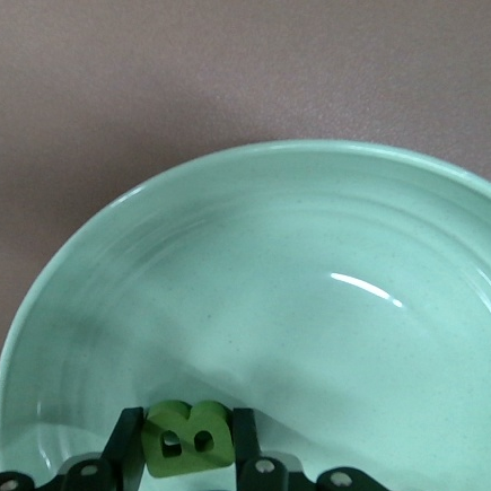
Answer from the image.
how wide would u say the green letter is
No need to be exact.
=> Maybe 30 mm.
Depth to the mint green plate, please. No need to be exact.
=> About 148 mm from the camera.
Estimate the real-world distance between the mint green plate @ (326, 327) and the green letter @ (182, 438). No need to be exact.
=> Roughly 61 mm.
